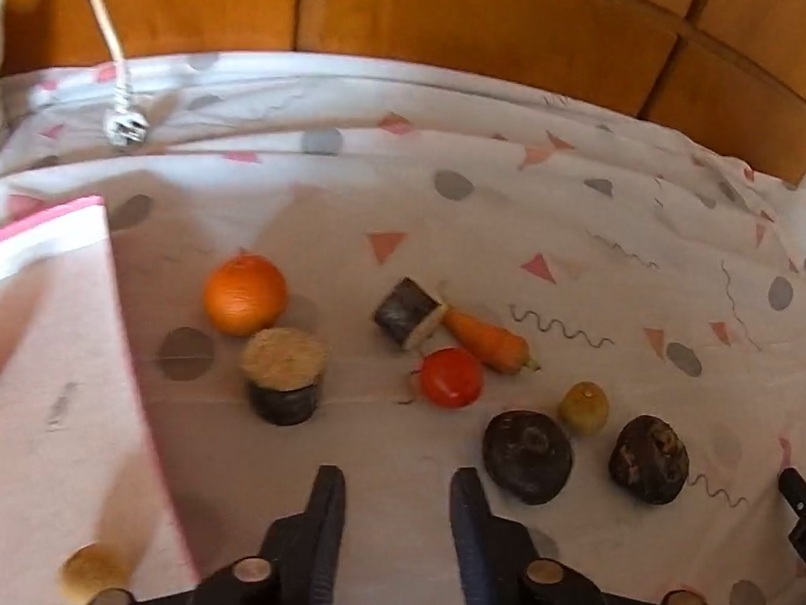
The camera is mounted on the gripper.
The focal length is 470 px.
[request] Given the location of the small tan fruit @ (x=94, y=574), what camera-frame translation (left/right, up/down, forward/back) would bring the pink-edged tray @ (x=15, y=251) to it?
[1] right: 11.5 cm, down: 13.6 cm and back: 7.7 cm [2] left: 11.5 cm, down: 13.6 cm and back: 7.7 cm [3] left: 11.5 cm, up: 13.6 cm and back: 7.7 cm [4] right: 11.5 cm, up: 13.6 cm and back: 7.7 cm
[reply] 1
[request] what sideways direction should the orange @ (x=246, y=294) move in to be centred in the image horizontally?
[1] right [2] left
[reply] 1
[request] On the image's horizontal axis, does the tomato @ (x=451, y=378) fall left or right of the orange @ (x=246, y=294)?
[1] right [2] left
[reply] 1
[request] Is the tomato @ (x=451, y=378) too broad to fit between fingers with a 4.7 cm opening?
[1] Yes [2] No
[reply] 2
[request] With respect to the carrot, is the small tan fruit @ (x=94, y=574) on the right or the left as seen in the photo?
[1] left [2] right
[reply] 1
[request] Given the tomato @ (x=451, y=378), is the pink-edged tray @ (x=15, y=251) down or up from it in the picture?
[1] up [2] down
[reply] 1
